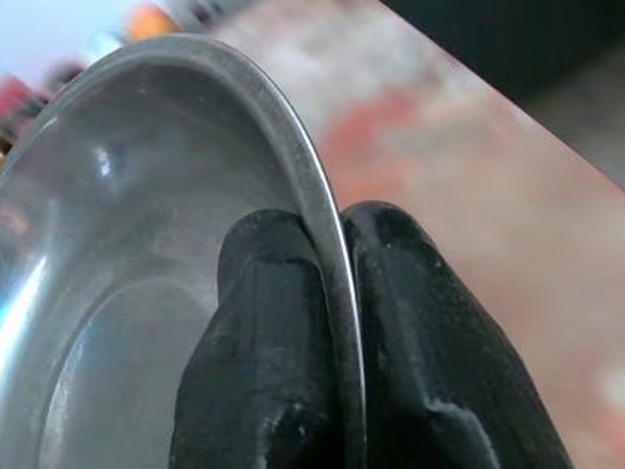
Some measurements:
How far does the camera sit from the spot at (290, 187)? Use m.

0.095 m

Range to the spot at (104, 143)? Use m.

0.176 m

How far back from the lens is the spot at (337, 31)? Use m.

0.531 m

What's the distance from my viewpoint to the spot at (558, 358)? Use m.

0.183 m

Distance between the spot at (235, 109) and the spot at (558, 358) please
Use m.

0.127 m

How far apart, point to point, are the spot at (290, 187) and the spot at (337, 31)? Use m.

0.469 m

